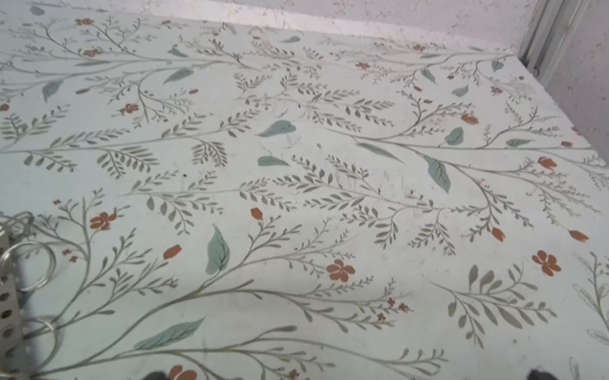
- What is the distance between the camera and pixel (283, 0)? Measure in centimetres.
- roughly 46.9 centimetres
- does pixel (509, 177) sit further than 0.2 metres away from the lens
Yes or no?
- yes
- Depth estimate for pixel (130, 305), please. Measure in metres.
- roughly 0.190 metres
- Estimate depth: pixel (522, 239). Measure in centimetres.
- roughly 21.8 centimetres
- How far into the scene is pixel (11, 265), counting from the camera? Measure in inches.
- roughly 8.1 inches
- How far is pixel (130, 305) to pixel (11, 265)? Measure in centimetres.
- roughly 6.7 centimetres
